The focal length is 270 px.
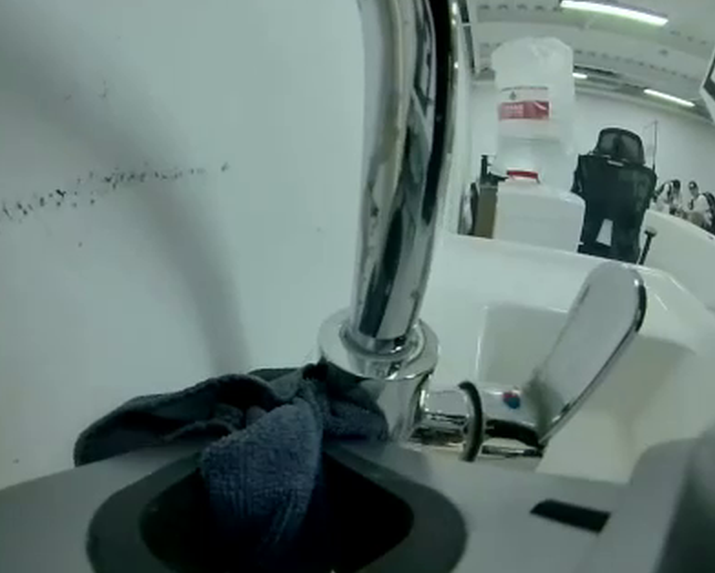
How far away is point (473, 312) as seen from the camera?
406 mm

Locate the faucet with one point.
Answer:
(385, 347)

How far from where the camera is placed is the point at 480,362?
0.388m

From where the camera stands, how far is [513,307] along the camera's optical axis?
40.7 centimetres

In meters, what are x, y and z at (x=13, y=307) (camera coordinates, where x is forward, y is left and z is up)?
(0.044, 0.110, -0.006)

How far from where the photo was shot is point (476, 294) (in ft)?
1.432

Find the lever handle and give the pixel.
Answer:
(590, 343)

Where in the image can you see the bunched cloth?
[274, 469]

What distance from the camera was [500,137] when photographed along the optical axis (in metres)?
0.872

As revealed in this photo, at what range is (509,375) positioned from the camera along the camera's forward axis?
0.391m

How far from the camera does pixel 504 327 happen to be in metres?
0.399

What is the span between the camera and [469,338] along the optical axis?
38.8 cm
